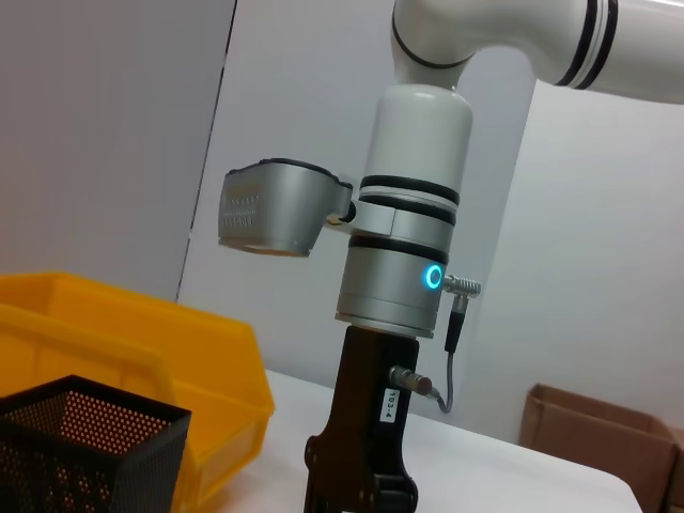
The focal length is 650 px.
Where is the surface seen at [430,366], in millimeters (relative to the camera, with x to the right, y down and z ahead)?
(121, 135, 828)

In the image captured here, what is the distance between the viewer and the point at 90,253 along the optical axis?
26.92 inches

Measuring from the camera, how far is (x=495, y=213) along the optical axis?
81.7 cm

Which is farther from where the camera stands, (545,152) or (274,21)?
(545,152)

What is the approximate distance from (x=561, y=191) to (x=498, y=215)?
183.2 cm

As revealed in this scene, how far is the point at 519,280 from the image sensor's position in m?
2.56

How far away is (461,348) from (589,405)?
1.96 meters

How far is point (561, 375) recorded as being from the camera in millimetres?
2566

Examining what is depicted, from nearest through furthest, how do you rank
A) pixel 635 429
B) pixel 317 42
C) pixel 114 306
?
pixel 114 306 < pixel 317 42 < pixel 635 429

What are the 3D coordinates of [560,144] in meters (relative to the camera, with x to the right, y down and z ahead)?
(0.860, -0.439, 2.502)

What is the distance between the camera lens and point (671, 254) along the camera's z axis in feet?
8.13

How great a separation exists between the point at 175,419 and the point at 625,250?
2472 millimetres

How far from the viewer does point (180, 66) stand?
2.572 feet

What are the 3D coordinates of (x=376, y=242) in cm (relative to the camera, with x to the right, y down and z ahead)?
(2.6, -1.1, 39.8)

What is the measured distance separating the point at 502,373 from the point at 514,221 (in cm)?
60.2

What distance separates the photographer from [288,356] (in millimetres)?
870

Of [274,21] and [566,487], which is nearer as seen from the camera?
[566,487]

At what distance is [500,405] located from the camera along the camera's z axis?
8.503 ft

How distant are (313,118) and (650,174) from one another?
2007 mm

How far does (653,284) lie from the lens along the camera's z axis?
2.50m

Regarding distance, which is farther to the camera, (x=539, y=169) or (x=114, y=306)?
(x=539, y=169)

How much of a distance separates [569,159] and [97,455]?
248.3cm

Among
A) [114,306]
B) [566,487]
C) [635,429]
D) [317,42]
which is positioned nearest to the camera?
[114,306]
